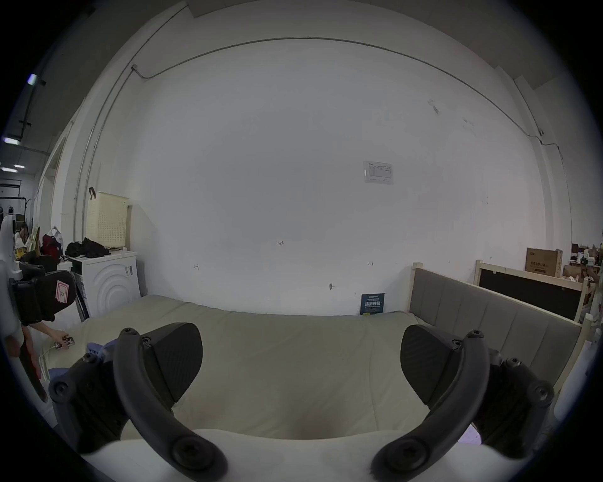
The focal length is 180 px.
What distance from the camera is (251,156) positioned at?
1123 millimetres

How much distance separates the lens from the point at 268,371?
545 millimetres

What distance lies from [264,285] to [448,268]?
143.1 cm

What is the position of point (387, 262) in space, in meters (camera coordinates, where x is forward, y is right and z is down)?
(1.132, 0.590, 0.148)

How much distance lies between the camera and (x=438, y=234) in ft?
3.63

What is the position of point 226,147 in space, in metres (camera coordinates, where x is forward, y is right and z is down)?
(1.124, -0.557, -0.695)

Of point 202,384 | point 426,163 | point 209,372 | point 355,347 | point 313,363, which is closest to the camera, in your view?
point 202,384

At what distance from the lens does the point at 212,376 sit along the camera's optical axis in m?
0.47

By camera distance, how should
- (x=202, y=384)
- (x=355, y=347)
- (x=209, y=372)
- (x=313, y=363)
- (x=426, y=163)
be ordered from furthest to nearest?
(x=426, y=163), (x=355, y=347), (x=313, y=363), (x=209, y=372), (x=202, y=384)

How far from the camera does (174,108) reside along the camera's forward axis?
43.46 inches

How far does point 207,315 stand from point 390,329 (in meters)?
1.09

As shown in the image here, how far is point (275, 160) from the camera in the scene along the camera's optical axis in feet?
3.68

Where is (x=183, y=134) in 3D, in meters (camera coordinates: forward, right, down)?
(1.122, -1.007, -0.916)

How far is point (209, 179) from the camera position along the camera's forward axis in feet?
3.73

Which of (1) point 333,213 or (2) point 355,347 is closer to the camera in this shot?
(2) point 355,347

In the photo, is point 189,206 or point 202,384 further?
point 189,206

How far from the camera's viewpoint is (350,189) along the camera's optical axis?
1118mm

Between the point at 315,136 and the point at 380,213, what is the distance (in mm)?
701

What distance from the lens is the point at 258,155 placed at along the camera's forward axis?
1.12 metres

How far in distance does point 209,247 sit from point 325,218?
0.83m

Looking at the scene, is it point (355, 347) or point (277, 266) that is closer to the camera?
point (355, 347)

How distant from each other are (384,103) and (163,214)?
2.02 metres

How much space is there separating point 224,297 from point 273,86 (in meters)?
1.71
